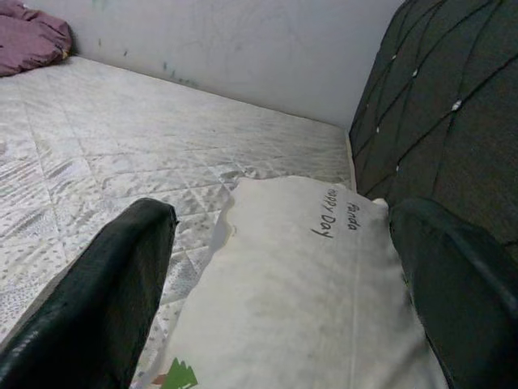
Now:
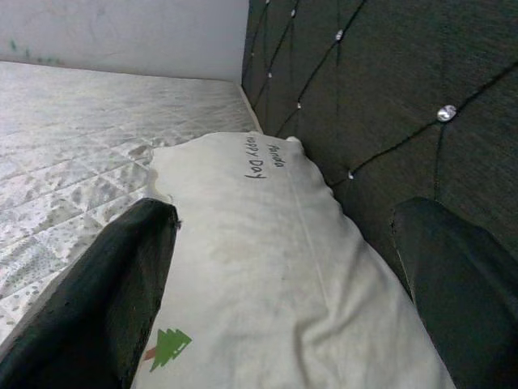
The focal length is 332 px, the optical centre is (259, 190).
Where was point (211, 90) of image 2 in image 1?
[317, 132]
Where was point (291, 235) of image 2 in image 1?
[336, 309]
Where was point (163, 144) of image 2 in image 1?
[255, 174]
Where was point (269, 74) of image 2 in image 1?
[377, 129]
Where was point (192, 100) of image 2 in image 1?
[295, 137]
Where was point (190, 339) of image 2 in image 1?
[196, 383]
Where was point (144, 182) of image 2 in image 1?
[223, 206]
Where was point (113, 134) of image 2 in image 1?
[214, 154]
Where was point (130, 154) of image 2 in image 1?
[222, 176]
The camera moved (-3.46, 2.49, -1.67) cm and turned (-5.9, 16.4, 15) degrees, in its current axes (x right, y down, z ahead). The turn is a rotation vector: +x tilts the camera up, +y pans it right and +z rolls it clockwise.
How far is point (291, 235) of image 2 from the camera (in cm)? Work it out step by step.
Match in image 1: (336, 309)
Lens distortion: small
Corrected for the turn = (336, 309) rotated by (5.9, -16.4, -15) degrees = (262, 258)
Disparity in x = 262 - 291 = -29 px
Pixels from centre = 262 - 259 = 3 px
Depth = (focal length * move right - pixels from centre * move ahead) / disparity = (332 * (-3.46) - 3 * (-1.67)) / (-29) = (-1148.72 - (-5.01)) / (-29) = -1143.71 / (-29) = 39.4 cm
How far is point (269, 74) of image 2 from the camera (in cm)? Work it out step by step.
Match in image 1: (377, 129)
Lens distortion: small
Corrected for the turn = (377, 129) rotated by (5.9, -16.4, -15) degrees = (257, 81)
Disparity in x = 257 - 269 = -12 px
Pixels from centre = 257 - 259 = -2 px
Depth = (focal length * move right - pixels from centre * move ahead) / disparity = (332 * (-3.46) - (-2) * (-1.67)) / (-12) = (-1148.72 - 3.34) / (-12) = -1152.06 / (-12) = 96.0 cm
